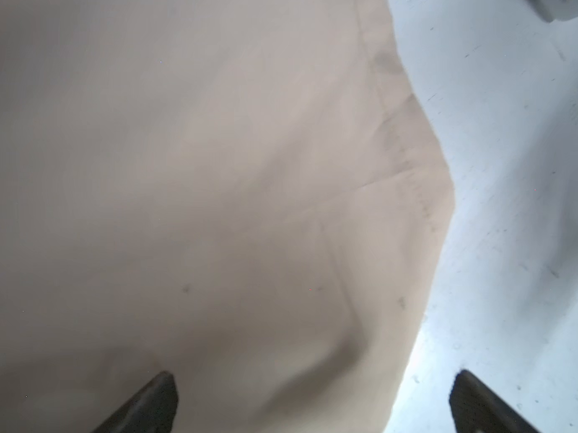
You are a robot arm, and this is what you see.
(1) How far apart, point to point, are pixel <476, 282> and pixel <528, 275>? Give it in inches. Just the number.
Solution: 1.9
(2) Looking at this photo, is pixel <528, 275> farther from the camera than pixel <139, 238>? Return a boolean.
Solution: True
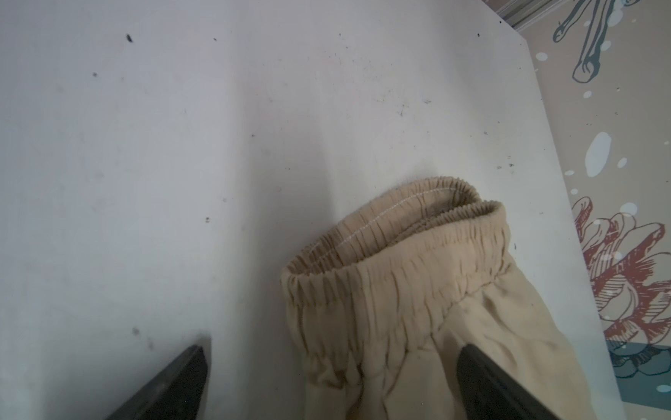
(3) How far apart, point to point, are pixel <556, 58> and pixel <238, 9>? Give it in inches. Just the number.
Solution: 22.2
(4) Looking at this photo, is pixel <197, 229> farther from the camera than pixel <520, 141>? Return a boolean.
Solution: False
